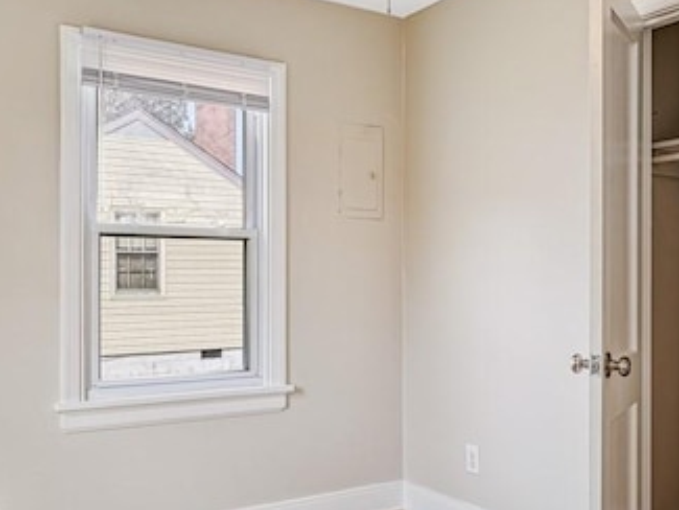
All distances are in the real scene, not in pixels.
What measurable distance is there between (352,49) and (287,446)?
1945mm

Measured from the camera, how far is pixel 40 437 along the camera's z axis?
2.78 m

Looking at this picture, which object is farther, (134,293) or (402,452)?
(402,452)

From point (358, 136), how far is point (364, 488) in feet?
5.69

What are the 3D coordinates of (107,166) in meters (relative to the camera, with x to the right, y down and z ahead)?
(-0.96, -0.37, 2.99)

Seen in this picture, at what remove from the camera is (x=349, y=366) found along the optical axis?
3626 mm

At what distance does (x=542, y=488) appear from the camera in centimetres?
306

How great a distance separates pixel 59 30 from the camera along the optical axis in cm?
284

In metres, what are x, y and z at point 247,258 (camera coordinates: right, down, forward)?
(-0.43, 0.01, 3.38)

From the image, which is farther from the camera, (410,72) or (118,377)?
(410,72)

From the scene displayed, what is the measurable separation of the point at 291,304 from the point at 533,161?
1242 millimetres

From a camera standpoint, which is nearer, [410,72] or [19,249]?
[19,249]

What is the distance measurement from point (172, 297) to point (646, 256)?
1.90m

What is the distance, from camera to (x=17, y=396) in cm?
273

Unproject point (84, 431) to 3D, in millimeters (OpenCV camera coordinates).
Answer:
(-1016, 702, 2873)

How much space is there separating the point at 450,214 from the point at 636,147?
104cm

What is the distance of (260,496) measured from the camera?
332 cm

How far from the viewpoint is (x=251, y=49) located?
333cm

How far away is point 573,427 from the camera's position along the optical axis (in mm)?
2947

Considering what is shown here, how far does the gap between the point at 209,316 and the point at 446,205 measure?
124 centimetres

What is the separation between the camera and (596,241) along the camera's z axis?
7.44 feet
